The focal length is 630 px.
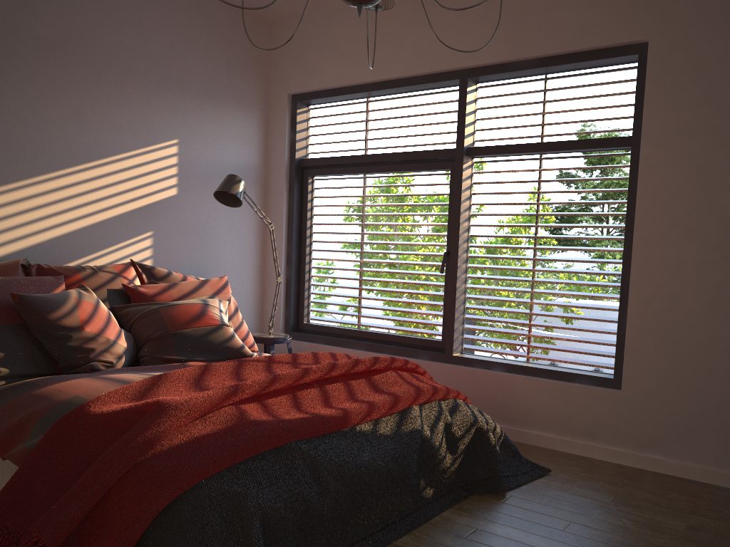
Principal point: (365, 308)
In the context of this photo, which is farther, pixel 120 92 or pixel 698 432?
pixel 120 92

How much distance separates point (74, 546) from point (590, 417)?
2833 millimetres

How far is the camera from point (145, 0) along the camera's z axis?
13.4ft

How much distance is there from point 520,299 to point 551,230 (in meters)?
0.48

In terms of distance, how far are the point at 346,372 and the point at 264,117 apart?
2924 mm

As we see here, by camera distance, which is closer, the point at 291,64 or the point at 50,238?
the point at 50,238

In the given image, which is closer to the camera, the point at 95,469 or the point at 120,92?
the point at 95,469

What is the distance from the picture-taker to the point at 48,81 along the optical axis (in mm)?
3621

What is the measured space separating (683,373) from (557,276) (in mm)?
924

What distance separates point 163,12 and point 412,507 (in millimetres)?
3540

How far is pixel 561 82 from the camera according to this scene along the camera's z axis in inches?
152

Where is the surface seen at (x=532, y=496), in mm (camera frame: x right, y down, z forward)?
(808, 909, 3039)

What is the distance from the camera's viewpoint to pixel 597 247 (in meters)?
3.79

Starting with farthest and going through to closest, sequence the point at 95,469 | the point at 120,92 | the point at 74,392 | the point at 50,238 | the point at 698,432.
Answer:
the point at 120,92 → the point at 50,238 → the point at 698,432 → the point at 74,392 → the point at 95,469

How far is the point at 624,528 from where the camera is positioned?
272cm

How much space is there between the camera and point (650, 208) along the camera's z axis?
344 centimetres

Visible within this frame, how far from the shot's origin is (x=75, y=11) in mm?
3716

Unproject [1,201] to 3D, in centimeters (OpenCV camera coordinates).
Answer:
(-200, -59, 347)

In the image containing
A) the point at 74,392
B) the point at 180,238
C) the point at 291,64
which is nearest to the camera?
the point at 74,392

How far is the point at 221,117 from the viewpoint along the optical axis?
15.3 feet

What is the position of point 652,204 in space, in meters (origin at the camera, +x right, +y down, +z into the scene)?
(1.56, -0.57, 3.43)

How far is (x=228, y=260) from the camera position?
4.84m

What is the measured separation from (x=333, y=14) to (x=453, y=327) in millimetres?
2464
